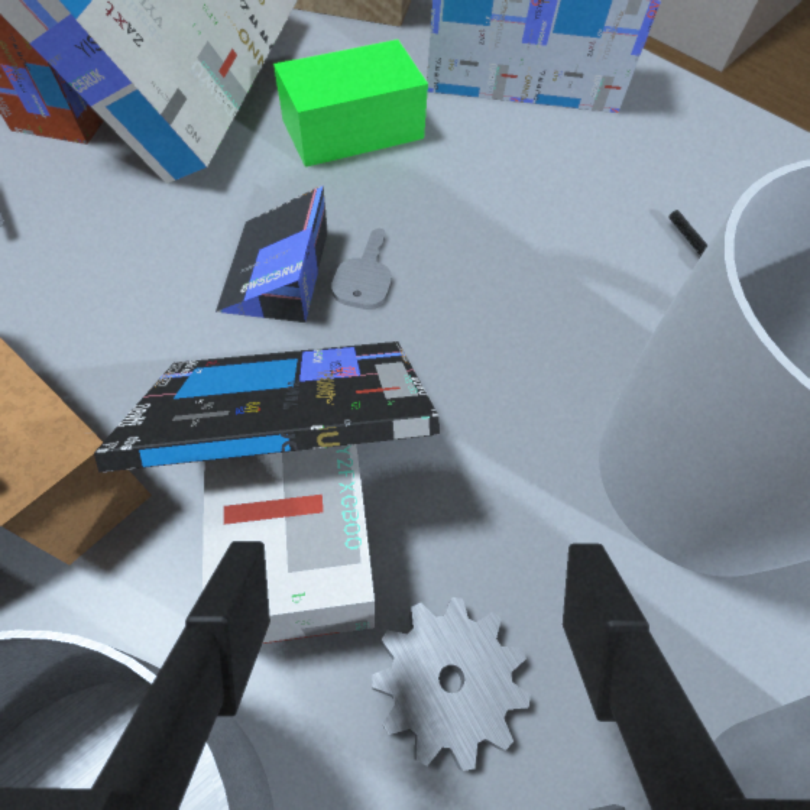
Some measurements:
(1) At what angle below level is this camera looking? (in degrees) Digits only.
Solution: 61
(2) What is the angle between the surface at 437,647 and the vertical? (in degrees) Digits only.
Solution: 90
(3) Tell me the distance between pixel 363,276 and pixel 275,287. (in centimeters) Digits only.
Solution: 4.7
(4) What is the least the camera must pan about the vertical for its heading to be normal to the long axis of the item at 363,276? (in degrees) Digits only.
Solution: 76
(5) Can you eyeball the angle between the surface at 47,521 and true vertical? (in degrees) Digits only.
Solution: 0
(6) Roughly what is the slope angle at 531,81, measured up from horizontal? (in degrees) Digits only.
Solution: 90
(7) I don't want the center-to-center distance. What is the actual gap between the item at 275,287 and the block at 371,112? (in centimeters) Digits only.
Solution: 4.4
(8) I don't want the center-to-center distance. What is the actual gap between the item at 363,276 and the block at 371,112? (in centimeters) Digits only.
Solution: 5.8
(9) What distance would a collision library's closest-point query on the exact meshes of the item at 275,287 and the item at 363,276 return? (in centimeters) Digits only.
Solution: 0.9
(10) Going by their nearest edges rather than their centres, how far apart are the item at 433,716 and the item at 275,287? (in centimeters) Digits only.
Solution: 13.6
